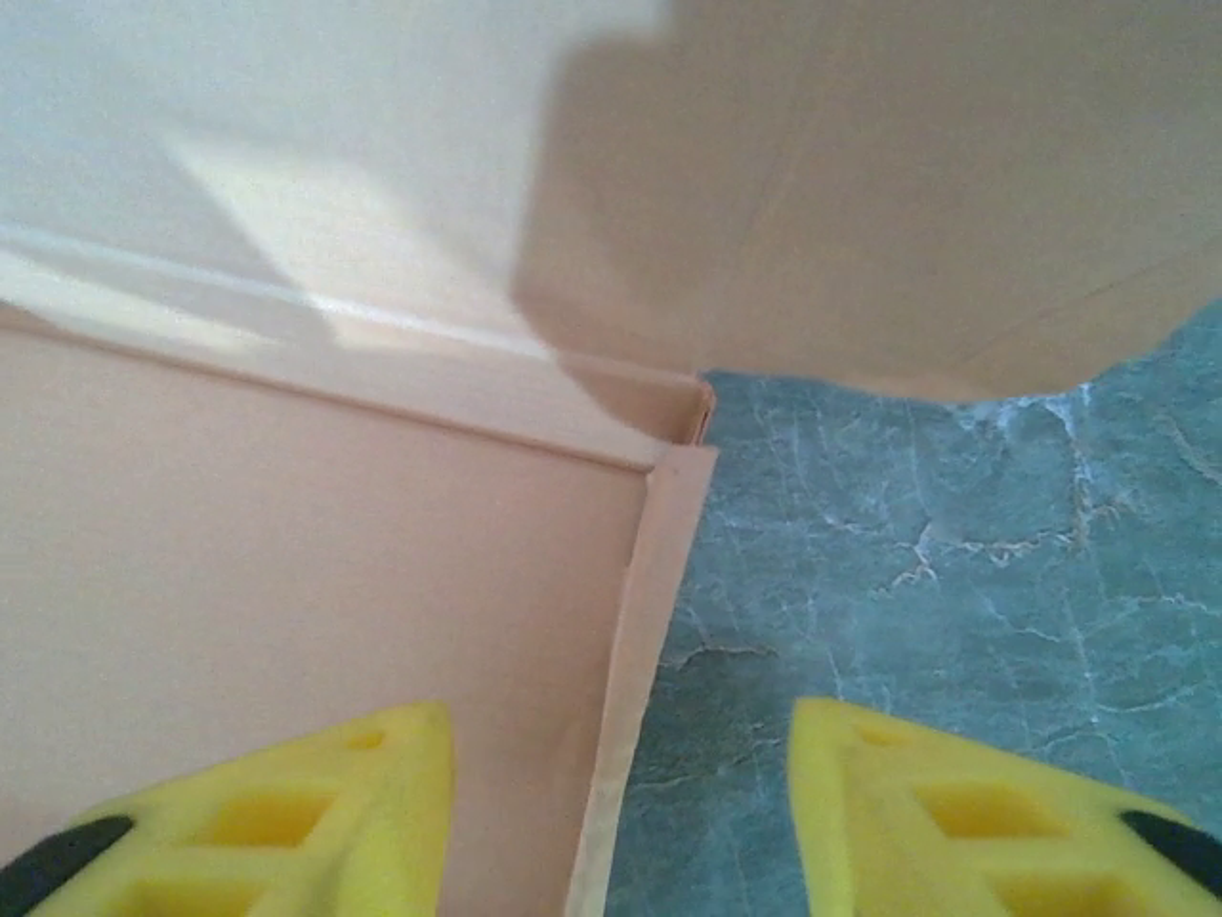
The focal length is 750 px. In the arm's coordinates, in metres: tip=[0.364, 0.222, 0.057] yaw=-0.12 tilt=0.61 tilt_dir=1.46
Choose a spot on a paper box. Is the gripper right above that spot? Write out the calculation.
Paper box: at (401, 411)
Going straight down, the gripper lands at: (622, 686)
Offset right in the image ≈ -0.041 m
Offset up in the image ≈ 0.049 m
Image right, in the arm's axes = (cos(yaw), sin(yaw)) = (cos(-0.12), sin(-0.12)) = (0.993, -0.120)
Image up, in the arm's axes = (-sin(yaw), cos(yaw)) = (0.120, 0.993)
Move = offset right · image right + offset up · image up = -0.041 · (0.993, -0.120) + 0.049 · (0.120, 0.993) = (-0.035, 0.054) m
Target = tip + move = (0.364, 0.222) + (-0.035, 0.054) = (0.329, 0.276) m
Distance to move = √((-0.035)² + 0.054²) = 0.064 m
Lined up (within 0.02 m)? 0.064 ≥ 0.02, so no
